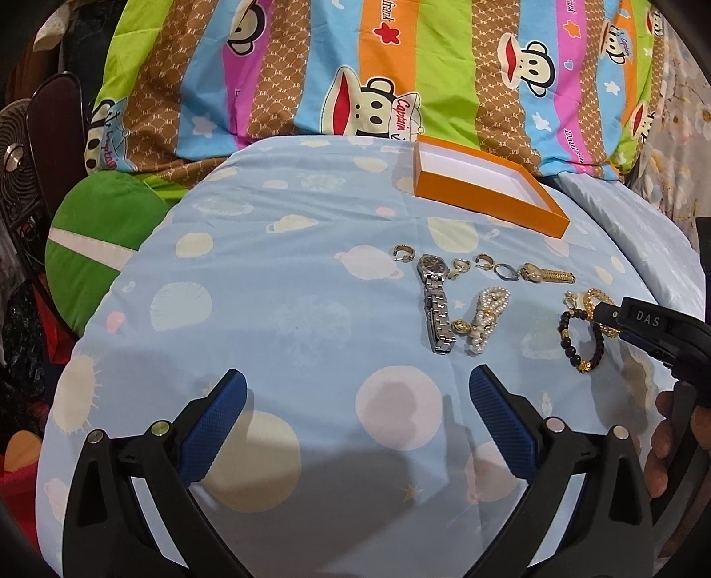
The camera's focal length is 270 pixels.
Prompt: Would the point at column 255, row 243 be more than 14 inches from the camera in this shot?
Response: no

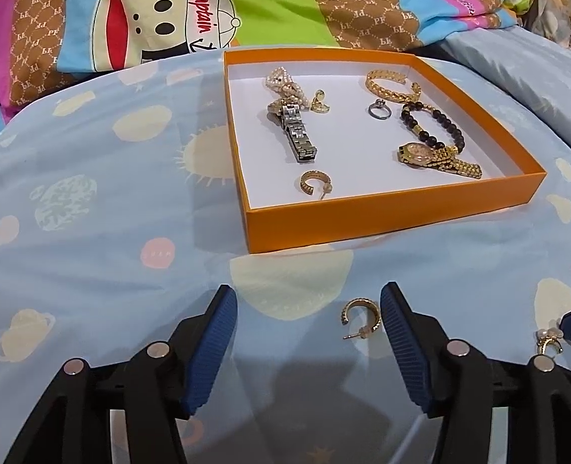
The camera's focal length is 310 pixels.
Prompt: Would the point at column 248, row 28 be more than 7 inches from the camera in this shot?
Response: yes

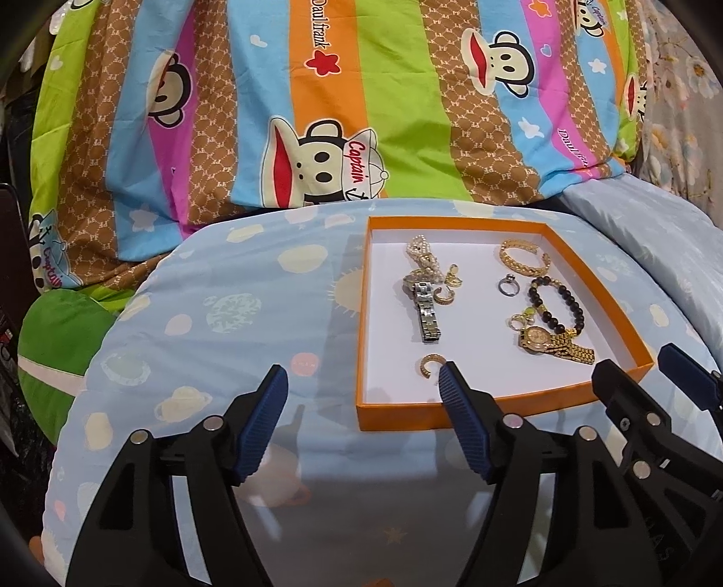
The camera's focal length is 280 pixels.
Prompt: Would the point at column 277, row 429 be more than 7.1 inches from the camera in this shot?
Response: no

